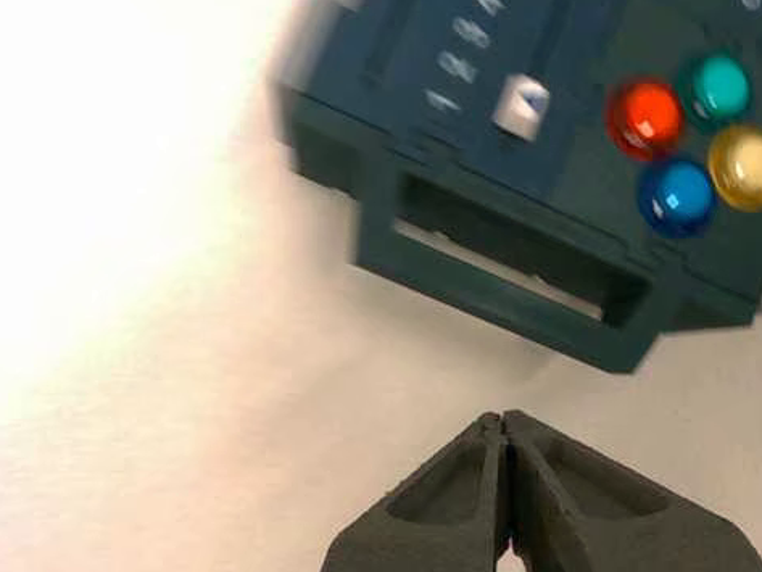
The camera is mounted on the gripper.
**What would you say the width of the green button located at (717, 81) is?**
roughly 2.3 cm

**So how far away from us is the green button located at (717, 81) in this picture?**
roughly 27.7 cm

